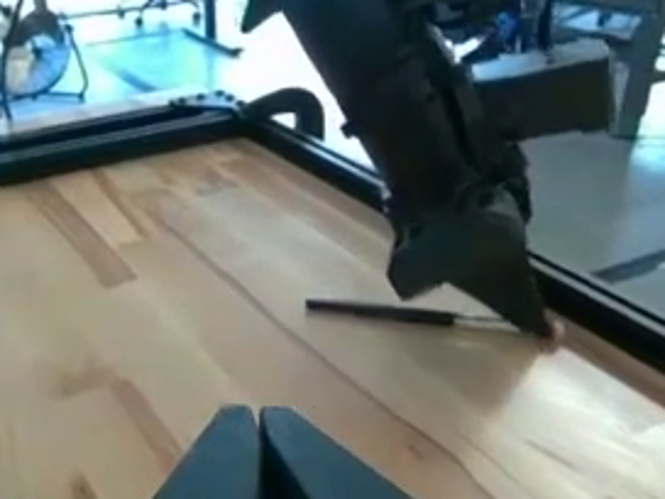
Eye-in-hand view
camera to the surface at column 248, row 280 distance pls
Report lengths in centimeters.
Approximately 48.3 cm
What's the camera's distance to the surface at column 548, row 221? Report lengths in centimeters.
Approximately 258.6 cm
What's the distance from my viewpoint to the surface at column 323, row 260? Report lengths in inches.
Approximately 20.1 in
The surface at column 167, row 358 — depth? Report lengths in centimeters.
Approximately 40.4 cm
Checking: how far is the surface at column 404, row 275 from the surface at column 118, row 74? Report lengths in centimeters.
Approximately 355.5 cm
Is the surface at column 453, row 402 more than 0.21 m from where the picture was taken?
Yes
